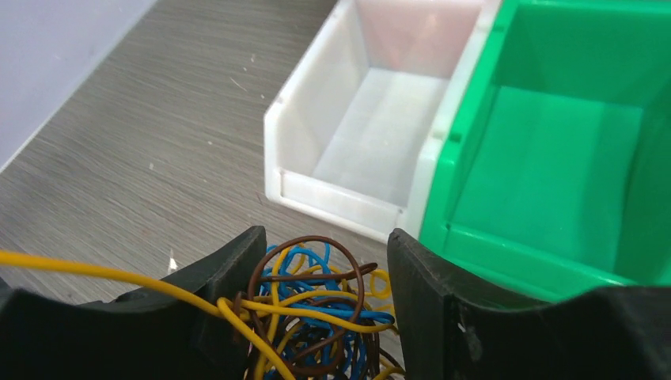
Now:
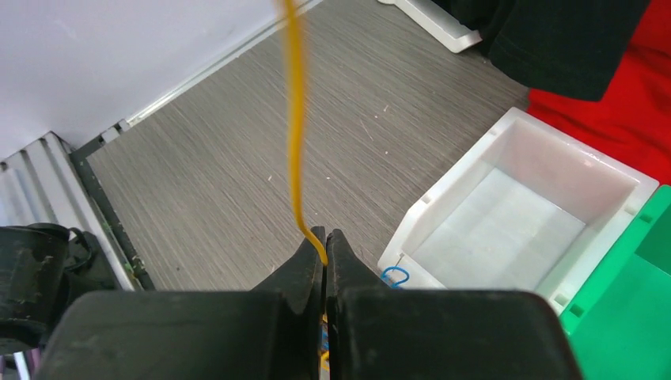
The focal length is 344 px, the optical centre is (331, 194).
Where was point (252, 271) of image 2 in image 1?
[150, 263]
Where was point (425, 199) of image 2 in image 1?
[279, 99]
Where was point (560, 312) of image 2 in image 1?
[441, 147]
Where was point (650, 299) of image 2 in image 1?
[551, 125]
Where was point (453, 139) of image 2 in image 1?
hidden
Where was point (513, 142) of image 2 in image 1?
[367, 25]
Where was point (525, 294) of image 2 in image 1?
on the gripper
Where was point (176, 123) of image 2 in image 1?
[44, 153]
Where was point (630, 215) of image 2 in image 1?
[483, 33]
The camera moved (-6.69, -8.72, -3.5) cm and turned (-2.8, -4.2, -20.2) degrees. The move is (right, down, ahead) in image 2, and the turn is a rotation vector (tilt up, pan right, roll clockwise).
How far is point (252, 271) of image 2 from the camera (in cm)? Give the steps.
Match in image 1: (150, 263)
Lens distortion: small
With the camera's turn undone = (150, 263) rotated by (2.8, 4.2, 20.2) degrees = (172, 184)
Disparity in y = 184 - 271 = -87 px
Pixels from centre = 184 - 194 = -10 px
Depth = (focal length * move down - pixels from centre * move ahead) / disparity = (344 * (-8.72) - (-10) * (-3.5)) / (-87) = (-2999.68 - 35) / (-87) = -3034.68 / (-87) = 34.9 cm
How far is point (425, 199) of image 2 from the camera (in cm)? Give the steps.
Match in image 1: (279, 99)
Lens distortion: small
With the camera's turn undone = (279, 99) rotated by (2.8, 4.2, 20.2) degrees = (343, 74)
Disparity in y = 74 - 199 = -125 px
Pixels from centre = 74 - 194 = -120 px
Depth = (focal length * move down - pixels from centre * move ahead) / disparity = (344 * (-8.72) - (-120) * (-3.5)) / (-125) = (-2999.68 - 420) / (-125) = -3419.68 / (-125) = 27.4 cm
